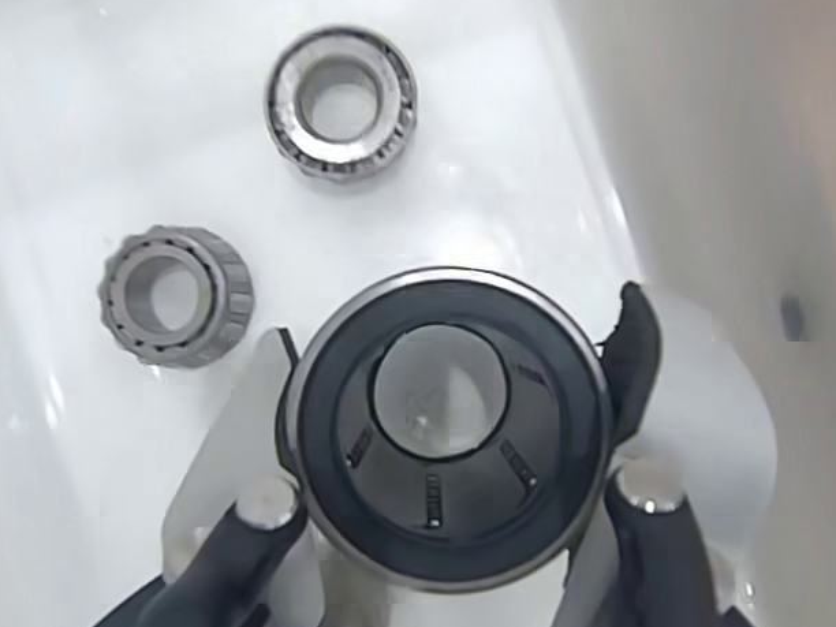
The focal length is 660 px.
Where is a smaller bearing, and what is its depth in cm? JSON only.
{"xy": [155, 256], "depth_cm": 16.4}
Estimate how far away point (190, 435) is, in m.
0.179
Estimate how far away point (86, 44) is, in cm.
17.8
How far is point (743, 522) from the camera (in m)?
0.090
